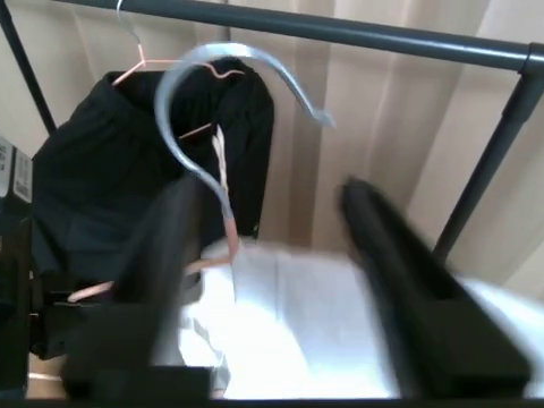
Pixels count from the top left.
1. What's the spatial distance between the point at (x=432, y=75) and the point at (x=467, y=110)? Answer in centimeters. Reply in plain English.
The distance is about 8.7 cm.
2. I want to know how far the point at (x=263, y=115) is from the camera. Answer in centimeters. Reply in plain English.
It's 64.4 cm away.
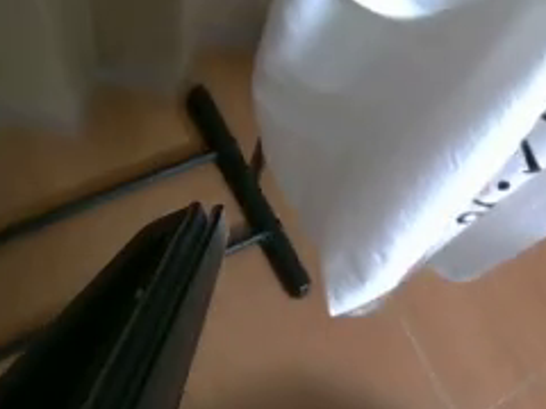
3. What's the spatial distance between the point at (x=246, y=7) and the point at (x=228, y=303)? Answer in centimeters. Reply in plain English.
The distance is about 48.8 cm.
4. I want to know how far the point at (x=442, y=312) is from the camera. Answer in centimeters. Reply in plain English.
It's 129.7 cm away.
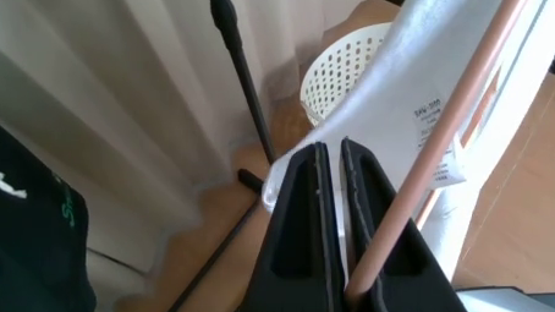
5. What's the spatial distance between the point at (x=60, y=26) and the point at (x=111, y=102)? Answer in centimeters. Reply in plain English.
The distance is about 18.3 cm.
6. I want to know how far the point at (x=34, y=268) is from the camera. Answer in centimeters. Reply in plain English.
It's 47.2 cm away.
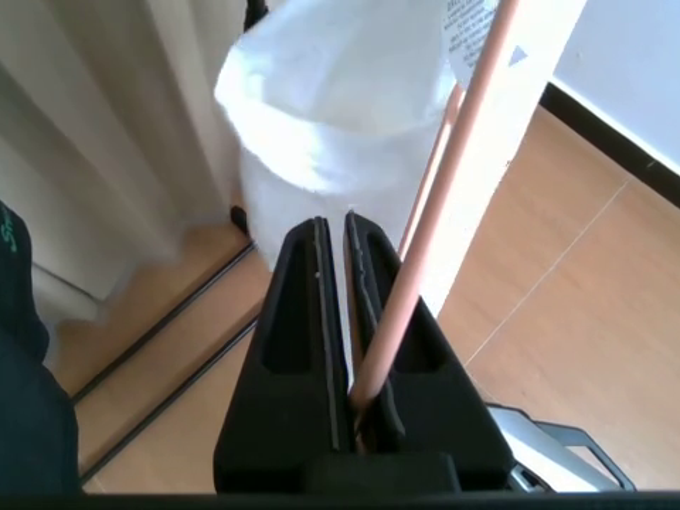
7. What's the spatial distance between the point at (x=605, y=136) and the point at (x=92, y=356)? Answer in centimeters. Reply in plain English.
The distance is about 159.0 cm.
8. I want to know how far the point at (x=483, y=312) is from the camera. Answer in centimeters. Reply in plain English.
It's 126.6 cm away.
